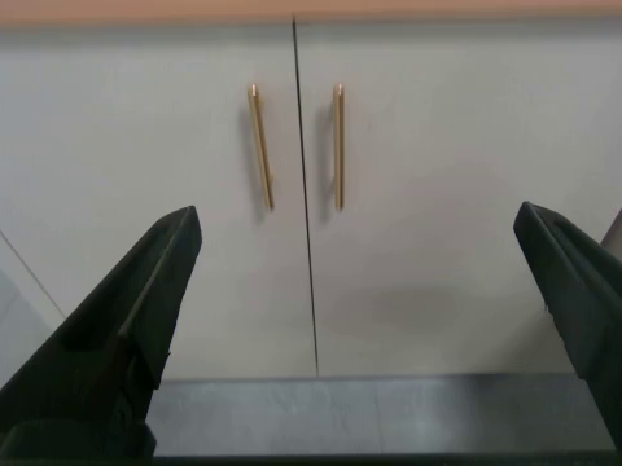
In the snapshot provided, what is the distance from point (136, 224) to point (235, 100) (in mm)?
217

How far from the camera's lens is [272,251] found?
1.893 feet

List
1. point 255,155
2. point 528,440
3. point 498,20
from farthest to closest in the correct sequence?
point 528,440 → point 255,155 → point 498,20

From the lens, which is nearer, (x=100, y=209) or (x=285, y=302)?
(x=100, y=209)

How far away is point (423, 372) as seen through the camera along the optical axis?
820 mm

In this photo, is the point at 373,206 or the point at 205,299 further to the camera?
the point at 205,299

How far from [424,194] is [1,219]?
0.51 meters

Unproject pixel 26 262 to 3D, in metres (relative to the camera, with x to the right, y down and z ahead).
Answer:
(-0.376, 0.039, 0.574)

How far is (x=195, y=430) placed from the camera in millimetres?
878

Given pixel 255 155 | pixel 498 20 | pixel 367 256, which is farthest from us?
pixel 367 256

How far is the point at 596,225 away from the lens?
0.56 meters

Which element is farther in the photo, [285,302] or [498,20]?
[285,302]

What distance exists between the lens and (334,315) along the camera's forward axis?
2.245 feet

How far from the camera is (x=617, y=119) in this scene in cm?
44.1

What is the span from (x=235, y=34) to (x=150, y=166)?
178 millimetres

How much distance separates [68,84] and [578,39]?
1.560ft

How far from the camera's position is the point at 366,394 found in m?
0.93

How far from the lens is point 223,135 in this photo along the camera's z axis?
449mm

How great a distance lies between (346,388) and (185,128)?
70.3cm

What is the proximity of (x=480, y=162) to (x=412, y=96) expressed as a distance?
122mm

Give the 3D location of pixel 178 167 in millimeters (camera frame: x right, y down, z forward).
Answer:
(-146, -72, 477)

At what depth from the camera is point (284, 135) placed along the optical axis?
1.482ft

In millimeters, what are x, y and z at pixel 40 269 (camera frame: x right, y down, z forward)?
(-364, 50, 585)
